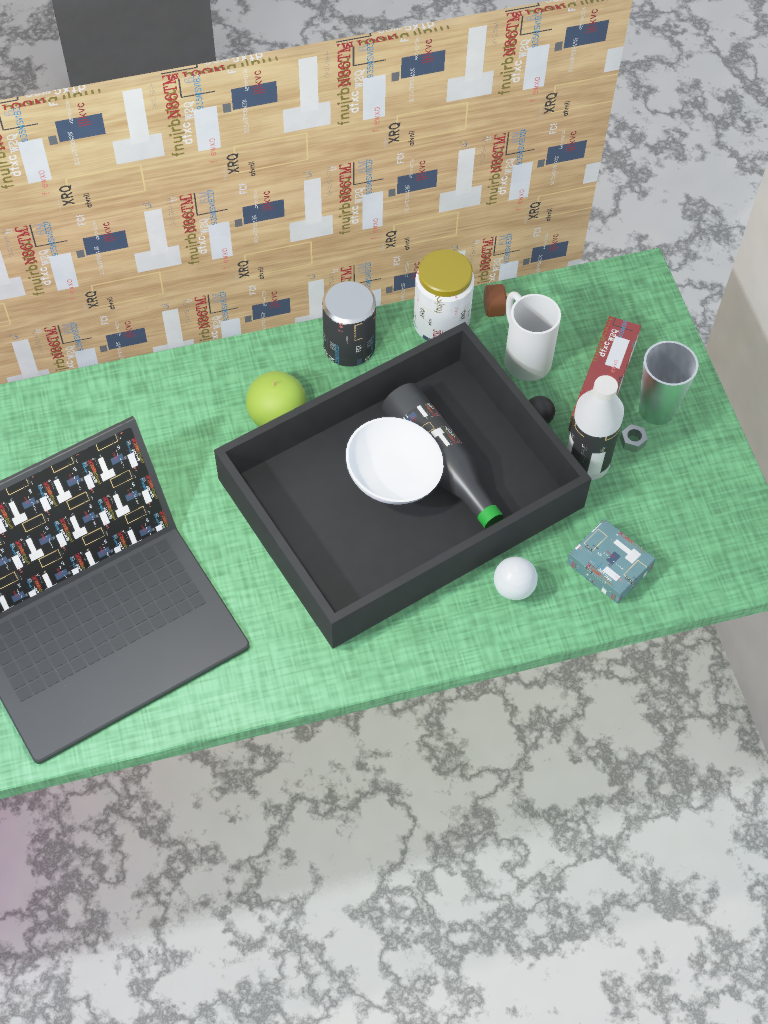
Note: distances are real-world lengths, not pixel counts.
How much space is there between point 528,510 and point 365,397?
0.30 meters

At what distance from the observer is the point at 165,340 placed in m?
2.63

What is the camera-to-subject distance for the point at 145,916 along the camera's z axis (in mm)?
2610

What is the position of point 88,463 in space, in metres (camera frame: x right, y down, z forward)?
(-0.371, -0.061, 1.936)

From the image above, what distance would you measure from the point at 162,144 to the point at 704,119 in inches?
67.40

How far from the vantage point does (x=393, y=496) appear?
2.04 metres

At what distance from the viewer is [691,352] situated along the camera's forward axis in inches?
82.13

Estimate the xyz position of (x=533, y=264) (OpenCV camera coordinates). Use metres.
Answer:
(0.264, -0.436, 2.722)

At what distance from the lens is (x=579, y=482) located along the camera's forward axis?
2027mm

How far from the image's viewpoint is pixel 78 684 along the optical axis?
6.373ft

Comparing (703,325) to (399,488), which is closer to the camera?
(399,488)

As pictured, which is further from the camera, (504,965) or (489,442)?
(504,965)

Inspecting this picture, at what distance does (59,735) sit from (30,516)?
275 millimetres

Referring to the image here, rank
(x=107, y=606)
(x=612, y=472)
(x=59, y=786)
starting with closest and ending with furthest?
(x=107, y=606)
(x=612, y=472)
(x=59, y=786)

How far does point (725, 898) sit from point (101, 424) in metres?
1.34

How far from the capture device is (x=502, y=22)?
2.21 meters

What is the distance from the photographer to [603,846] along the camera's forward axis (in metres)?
2.68

